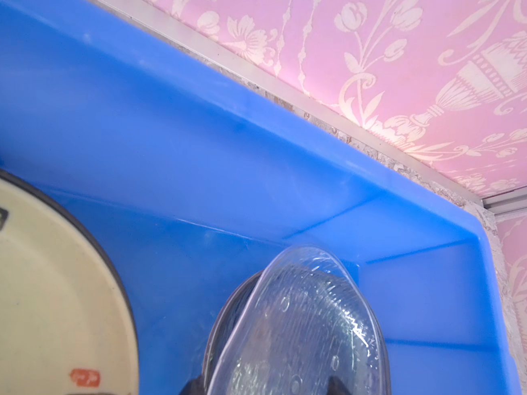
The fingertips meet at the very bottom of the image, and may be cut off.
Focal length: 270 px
The lateral shift required before the jaws line up with the cream lettered plate at (x=12, y=379) is 8.6 cm to the left.
The lateral offset of the plastic bin at (x=197, y=178) from the gripper fingertips is 2.8 cm to the left.
Pointing the TCP at the plastic bin at (x=197, y=178) means moving it in the image up.
Along the tool axis, the plastic bin at (x=197, y=178) sits beyond the tool tip by 5.5 cm.
